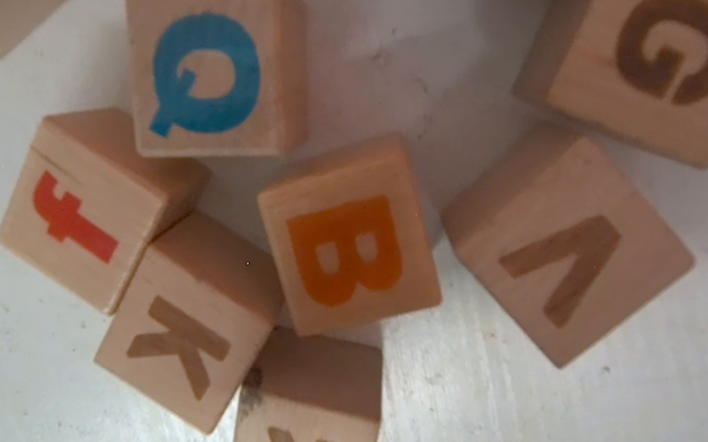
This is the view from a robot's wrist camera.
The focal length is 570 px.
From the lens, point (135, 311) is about 11.8 centimeters away.
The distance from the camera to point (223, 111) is 10.7 centimeters.
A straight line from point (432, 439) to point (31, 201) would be 11.2 centimeters long.
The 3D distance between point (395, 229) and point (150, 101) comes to 5.3 centimeters.
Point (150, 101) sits 10.7 centimeters from the camera.
